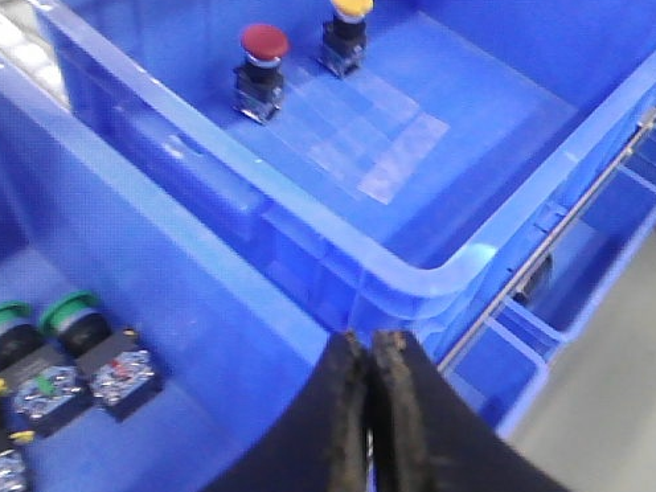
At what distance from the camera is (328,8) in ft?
2.126

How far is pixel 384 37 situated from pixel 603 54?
21.9 cm

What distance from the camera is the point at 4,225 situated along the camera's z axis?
1.575 feet

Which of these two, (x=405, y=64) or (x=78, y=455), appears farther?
(x=405, y=64)

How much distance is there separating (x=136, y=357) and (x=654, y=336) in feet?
4.301

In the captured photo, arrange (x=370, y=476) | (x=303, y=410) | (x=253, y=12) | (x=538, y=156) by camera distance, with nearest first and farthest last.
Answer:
(x=303, y=410) → (x=370, y=476) → (x=253, y=12) → (x=538, y=156)

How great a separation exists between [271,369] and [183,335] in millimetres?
80

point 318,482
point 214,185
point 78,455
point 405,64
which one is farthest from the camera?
point 405,64

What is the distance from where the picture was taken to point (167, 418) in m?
0.408

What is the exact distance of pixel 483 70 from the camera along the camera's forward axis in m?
0.669

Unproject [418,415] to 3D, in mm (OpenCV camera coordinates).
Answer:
(12, 23, 89)

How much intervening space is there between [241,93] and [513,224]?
1.039 feet

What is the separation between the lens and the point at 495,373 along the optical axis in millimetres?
1044

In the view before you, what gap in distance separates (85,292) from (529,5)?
0.482 meters

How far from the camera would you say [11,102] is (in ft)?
1.117

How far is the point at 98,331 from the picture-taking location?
40.7cm

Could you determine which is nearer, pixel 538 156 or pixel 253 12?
pixel 253 12

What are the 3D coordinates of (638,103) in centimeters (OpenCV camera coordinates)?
(21.1, -9.7, 42.9)

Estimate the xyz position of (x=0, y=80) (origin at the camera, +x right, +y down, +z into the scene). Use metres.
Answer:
(-0.169, -0.086, 0.347)

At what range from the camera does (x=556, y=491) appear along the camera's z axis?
0.071m

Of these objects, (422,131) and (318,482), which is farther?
(422,131)

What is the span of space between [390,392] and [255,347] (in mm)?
209

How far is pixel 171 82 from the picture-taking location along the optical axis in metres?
0.538
